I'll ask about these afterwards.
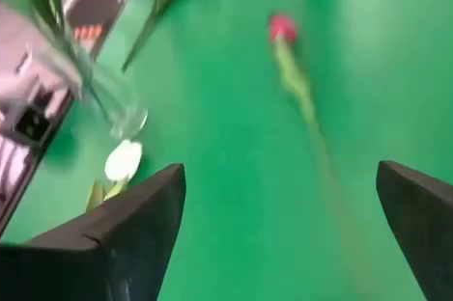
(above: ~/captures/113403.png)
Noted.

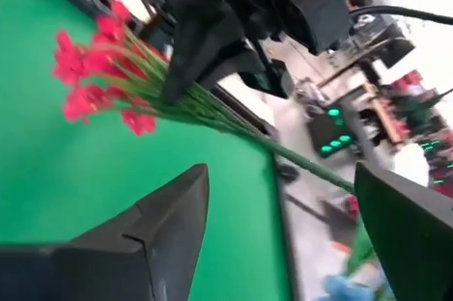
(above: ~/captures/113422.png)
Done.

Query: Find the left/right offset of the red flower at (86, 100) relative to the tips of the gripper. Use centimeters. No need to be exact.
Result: 14 centimeters left
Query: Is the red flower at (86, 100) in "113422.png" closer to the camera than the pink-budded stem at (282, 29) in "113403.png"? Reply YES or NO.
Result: YES
